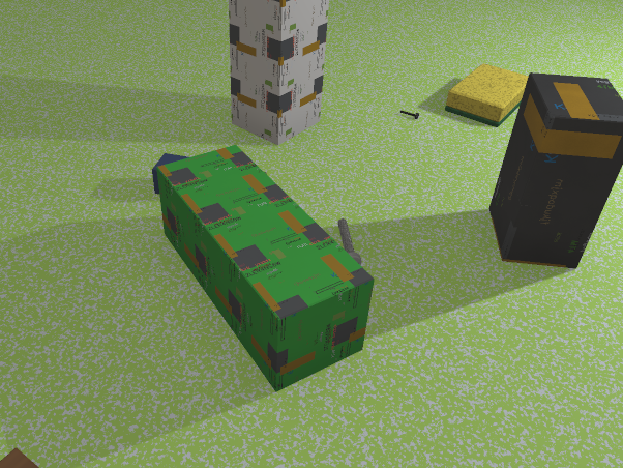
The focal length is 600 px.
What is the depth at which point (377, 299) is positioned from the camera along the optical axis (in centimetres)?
47.1

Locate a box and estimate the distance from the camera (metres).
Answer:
(277, 33), 0.565 metres

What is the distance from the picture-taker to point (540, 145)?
444 mm

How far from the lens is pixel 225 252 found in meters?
0.397

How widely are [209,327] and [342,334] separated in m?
0.100

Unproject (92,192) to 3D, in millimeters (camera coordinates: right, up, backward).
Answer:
(-206, 39, -557)

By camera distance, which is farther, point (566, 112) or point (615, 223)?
point (615, 223)

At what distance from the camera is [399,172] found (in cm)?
61.2

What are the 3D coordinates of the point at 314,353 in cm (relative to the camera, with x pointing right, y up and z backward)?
(0.1, -7.8, -39.7)

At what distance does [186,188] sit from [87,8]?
0.638 m

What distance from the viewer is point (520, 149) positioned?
0.493m

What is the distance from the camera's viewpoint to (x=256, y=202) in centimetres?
44.1

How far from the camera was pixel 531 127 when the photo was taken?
0.469m

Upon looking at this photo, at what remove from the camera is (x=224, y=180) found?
0.460 meters

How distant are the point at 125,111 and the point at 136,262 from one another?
0.264m

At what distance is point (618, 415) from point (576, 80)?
24.8cm

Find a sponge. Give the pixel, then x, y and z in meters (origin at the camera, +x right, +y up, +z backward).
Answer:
(487, 94), at (0.201, 0.160, -0.700)
